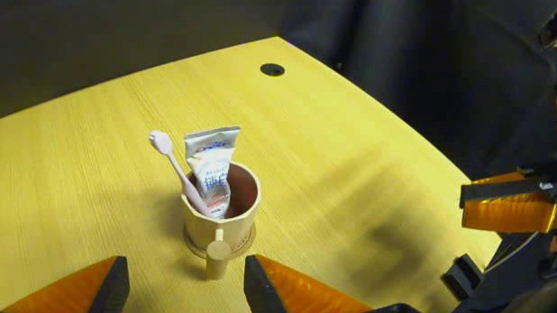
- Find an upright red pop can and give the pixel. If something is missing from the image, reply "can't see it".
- can't see it
- Find a yellow wooden table. Give the pixel, then the depth in centimeters. If something is missing from the image, reply "can't see it".
- x=43, y=201, 30.3 centimeters
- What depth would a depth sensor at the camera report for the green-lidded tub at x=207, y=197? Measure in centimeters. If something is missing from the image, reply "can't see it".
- can't see it
